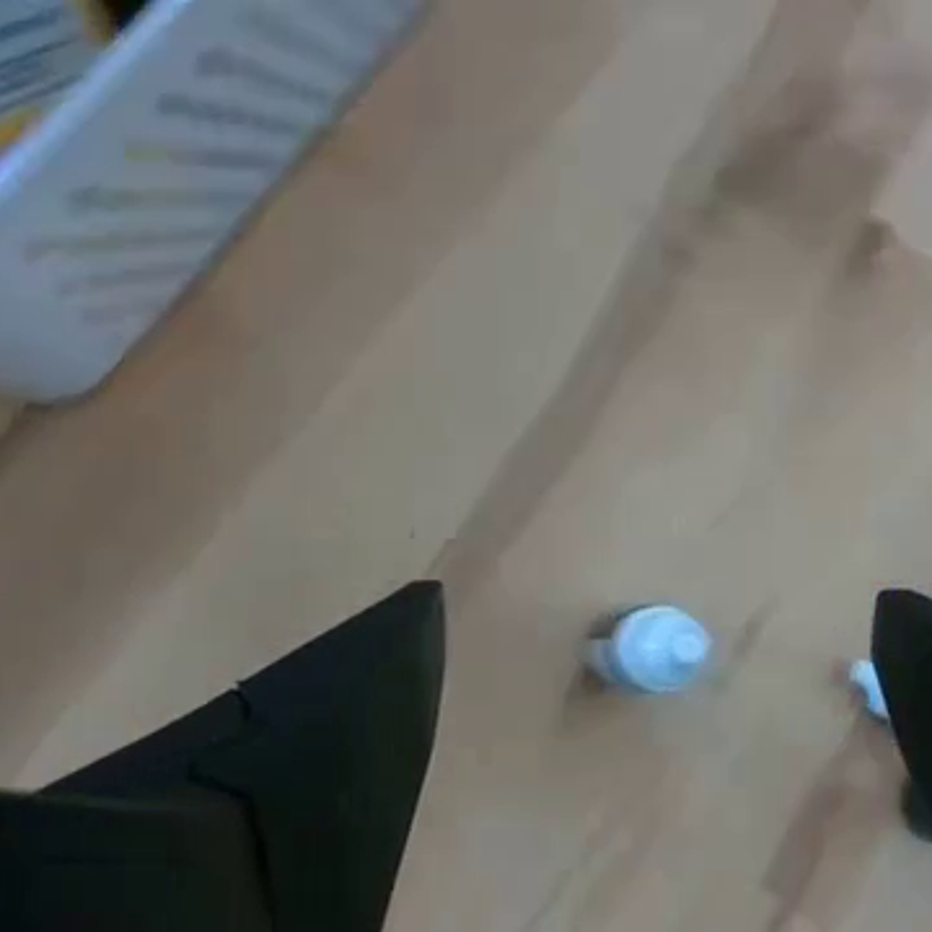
Q: Along the gripper's forward direction, how far do the fingertips have left to the small white-capped bottle? In centimeters, please. Format: JSON
A: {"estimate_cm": 4.8}
Q: Does the extended centerline of the gripper come within 5 cm of the small white-capped bottle? Format: JSON
A: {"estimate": true}
